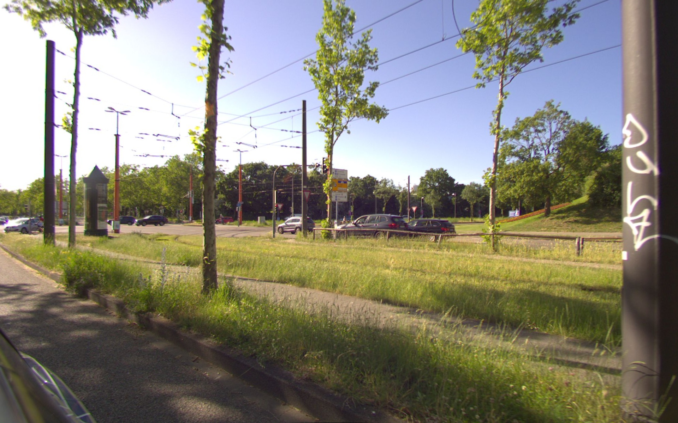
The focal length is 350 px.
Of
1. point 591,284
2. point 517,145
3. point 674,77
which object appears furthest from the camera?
point 517,145

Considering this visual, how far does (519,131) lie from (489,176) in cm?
2496

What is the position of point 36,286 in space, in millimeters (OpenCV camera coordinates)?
(-6723, 1666, 7975)

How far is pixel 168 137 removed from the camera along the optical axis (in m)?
17.0

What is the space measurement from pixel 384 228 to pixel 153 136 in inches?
490

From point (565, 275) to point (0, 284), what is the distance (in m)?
12.8

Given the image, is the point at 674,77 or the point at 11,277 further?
the point at 11,277

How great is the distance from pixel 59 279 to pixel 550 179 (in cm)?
4050

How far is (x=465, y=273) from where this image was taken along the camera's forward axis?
8423mm

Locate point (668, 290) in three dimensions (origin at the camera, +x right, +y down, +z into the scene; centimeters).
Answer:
(613, 143, 644)

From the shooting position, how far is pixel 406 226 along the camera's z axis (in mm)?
19616

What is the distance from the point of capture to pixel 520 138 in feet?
116

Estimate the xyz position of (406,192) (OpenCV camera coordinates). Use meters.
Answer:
(15.60, -3.68, 75.98)

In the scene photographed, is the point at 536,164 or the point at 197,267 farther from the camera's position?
the point at 536,164

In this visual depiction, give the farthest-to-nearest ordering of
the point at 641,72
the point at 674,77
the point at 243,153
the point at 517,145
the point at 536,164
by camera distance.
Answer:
the point at 243,153, the point at 517,145, the point at 536,164, the point at 641,72, the point at 674,77

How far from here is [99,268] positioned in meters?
8.17

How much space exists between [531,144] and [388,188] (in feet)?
95.0

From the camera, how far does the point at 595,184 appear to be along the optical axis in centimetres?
3409

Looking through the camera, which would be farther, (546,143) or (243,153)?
(243,153)

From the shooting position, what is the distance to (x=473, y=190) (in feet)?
225

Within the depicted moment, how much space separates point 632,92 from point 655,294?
5.86m

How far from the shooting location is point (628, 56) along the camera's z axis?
2.06 metres

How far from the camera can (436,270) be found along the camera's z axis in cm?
895
